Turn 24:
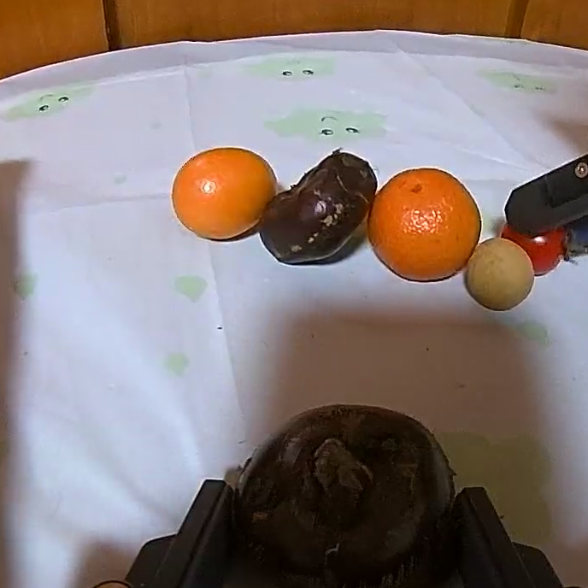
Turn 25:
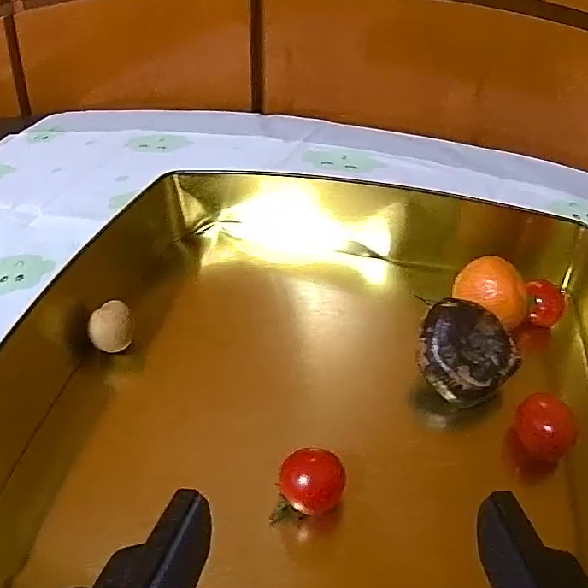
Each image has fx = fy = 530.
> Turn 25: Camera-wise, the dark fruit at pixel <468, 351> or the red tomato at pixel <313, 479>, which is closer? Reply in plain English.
Should be the red tomato.
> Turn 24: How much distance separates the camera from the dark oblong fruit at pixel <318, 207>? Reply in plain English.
Approximately 16.4 centimeters.
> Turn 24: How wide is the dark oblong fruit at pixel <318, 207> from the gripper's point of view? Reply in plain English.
The dark oblong fruit at pixel <318, 207>: about 2.9 centimeters.
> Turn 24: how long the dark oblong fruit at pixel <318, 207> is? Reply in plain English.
Somewhere around 4.5 centimeters.
